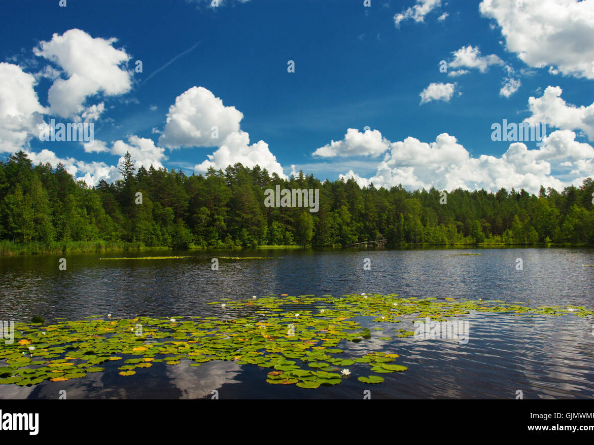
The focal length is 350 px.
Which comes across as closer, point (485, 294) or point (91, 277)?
point (485, 294)

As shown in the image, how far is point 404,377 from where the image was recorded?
9818 millimetres

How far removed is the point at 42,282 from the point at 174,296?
47.6 ft

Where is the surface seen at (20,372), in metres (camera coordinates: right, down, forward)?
(-7.63, 4.14, 9.67)

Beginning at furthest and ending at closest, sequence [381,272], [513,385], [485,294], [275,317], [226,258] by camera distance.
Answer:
[226,258]
[381,272]
[485,294]
[275,317]
[513,385]

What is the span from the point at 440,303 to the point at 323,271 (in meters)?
20.1

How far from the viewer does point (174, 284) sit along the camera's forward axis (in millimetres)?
29968

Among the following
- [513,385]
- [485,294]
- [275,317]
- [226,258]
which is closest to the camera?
[513,385]

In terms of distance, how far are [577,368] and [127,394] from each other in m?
12.7

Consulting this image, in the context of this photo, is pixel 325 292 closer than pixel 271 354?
No

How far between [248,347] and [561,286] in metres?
26.9

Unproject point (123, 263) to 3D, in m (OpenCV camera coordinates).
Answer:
(-24.93, 5.86, 50.44)

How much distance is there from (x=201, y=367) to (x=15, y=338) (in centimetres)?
812

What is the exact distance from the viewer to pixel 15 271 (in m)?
38.3

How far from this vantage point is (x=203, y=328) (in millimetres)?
14862

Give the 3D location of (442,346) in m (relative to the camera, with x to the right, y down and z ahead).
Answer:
(5.15, 4.40, 12.65)

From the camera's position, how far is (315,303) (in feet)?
69.7

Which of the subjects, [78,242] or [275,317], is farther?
[78,242]

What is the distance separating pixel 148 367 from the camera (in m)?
10.5

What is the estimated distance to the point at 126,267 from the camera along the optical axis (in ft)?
143

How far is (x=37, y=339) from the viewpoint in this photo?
12947mm

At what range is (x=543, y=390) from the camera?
9.10 meters

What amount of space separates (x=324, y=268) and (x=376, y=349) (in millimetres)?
32061
